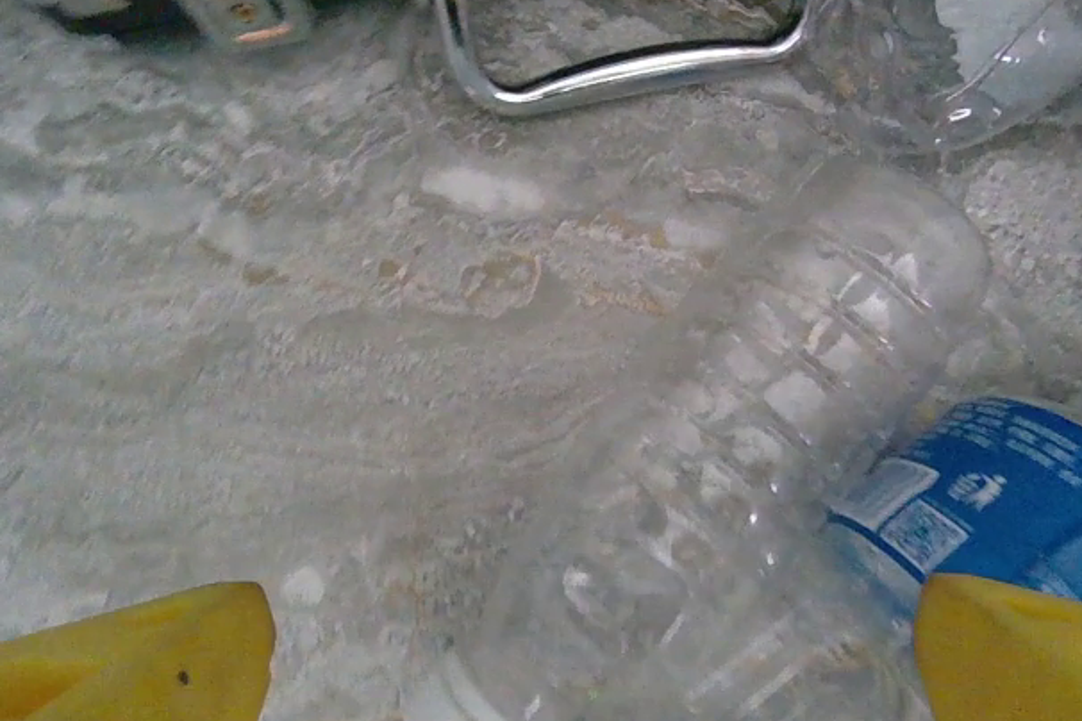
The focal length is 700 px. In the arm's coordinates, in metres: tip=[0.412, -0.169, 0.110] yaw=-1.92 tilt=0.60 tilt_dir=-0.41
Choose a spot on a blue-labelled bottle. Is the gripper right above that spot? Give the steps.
Blue-labelled bottle: pixel (1000, 498)
Spot straight below the gripper: (574, 544)
Error right in the picture ≈ 0.080 m
Error up in the picture ≈ 0.014 m
Picture right, in the arm's axes = (cos(yaw), sin(yaw)) = (cos(-1.92), sin(-1.92)) = (-0.342, -0.940)
Picture up, in the arm's axes = (-sin(yaw), cos(yaw)) = (0.940, -0.342)
Move = error right · picture right + error up · picture up = 0.080 · (-0.342, -0.940) + 0.014 · (0.940, -0.342) = (-0.014, -0.080) m
Target = tip + move = (0.412, -0.169) + (-0.014, -0.080) = (0.398, -0.249) m
Distance to move = √((-0.014)² + (-0.080)²) = 0.081 m
Lined up (within 0.02 m)? 0.081 ≥ 0.02, so no
